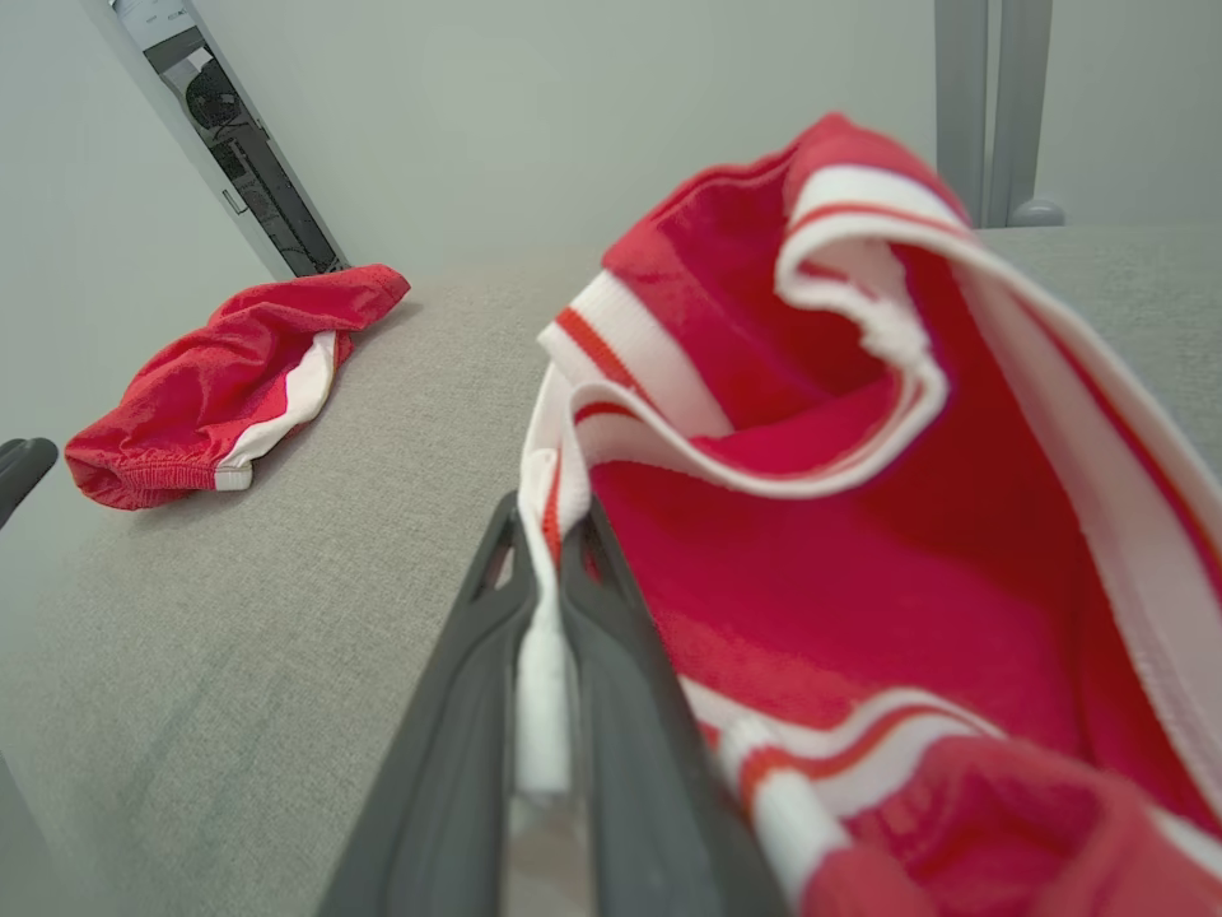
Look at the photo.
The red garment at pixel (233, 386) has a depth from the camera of 45cm.
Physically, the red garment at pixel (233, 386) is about 24cm in length.
